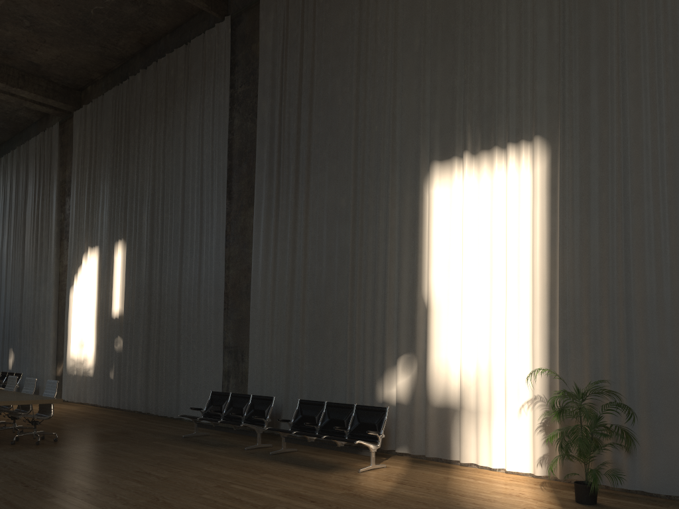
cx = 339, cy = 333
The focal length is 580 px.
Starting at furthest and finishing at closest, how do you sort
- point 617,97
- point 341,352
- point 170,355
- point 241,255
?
1. point 170,355
2. point 241,255
3. point 341,352
4. point 617,97

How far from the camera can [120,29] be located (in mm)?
14168

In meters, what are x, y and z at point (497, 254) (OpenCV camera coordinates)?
(2.14, -1.06, 7.90)

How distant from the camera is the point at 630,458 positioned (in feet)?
21.9

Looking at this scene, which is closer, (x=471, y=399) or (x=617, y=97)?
(x=617, y=97)

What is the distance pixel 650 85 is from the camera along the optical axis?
6711 mm

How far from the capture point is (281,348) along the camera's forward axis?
35.4 feet

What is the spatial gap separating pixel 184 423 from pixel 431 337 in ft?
21.3

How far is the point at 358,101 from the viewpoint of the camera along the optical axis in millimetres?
9764

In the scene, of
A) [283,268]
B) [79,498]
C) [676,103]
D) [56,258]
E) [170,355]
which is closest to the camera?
[79,498]

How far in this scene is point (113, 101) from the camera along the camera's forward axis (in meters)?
15.7

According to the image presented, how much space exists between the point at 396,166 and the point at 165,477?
5.73m

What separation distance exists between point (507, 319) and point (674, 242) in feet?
6.96

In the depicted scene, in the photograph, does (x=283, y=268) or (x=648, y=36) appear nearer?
(x=648, y=36)

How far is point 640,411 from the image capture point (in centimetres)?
666

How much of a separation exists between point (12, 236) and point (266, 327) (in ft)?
46.6

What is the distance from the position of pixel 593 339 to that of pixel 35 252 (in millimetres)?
17853

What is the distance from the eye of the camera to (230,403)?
34.3ft

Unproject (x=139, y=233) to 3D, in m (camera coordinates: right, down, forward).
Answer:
(-4.96, -2.47, 14.45)

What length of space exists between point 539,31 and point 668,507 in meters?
6.03

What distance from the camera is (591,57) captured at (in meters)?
7.16

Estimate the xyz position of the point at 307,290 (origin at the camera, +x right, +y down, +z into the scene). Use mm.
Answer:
(-574, -762, 10401)

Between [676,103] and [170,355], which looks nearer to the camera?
[676,103]
